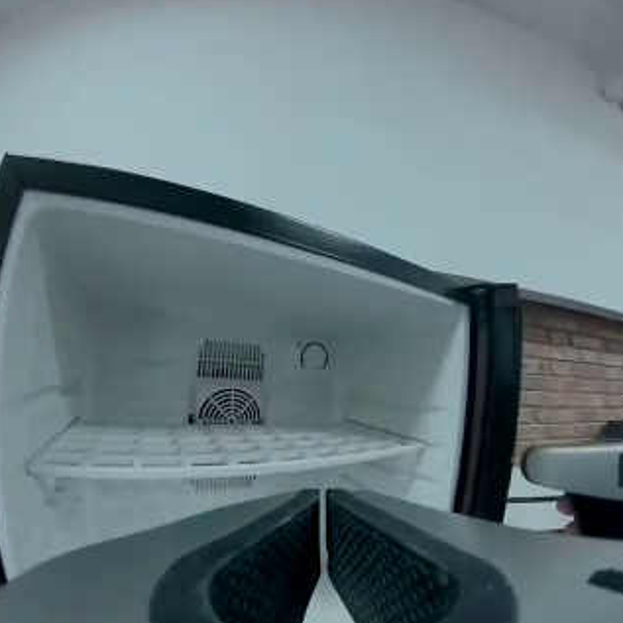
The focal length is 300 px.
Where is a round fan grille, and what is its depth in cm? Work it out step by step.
Pixel: (228, 405)
Endpoints: (203, 406), (258, 406)
Size in pixels = 258 - 203 = 55 px
Actual size ~ 7.0 cm
Depth = focal length * actual size / size in pixels = 300 * 7.0 / 55 = 38.2 cm
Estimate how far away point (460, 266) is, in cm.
79.8
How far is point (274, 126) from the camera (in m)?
0.766
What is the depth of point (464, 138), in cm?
83.3
